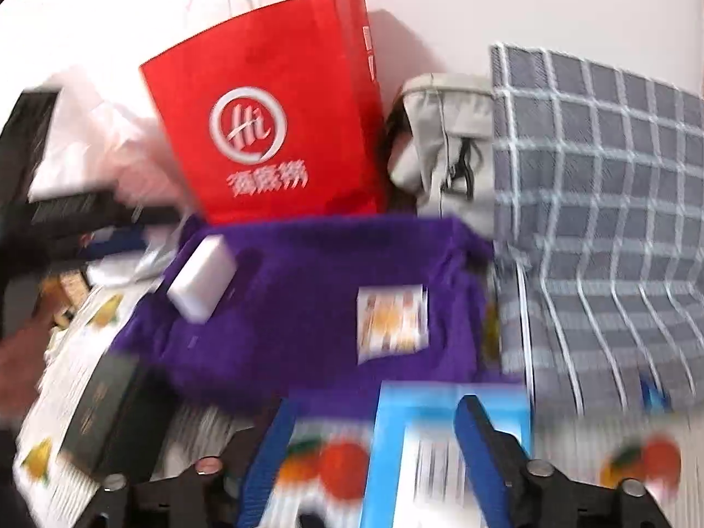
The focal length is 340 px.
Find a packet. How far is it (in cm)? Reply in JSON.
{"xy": [393, 320], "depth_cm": 28.5}
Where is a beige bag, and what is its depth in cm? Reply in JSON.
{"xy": [450, 134], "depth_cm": 28.0}
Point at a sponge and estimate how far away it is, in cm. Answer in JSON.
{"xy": [201, 276], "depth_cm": 31.1}
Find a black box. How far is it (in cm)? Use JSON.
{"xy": [105, 414], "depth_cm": 19.8}
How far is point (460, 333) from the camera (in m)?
0.244
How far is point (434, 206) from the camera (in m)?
0.330
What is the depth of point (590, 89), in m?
0.187
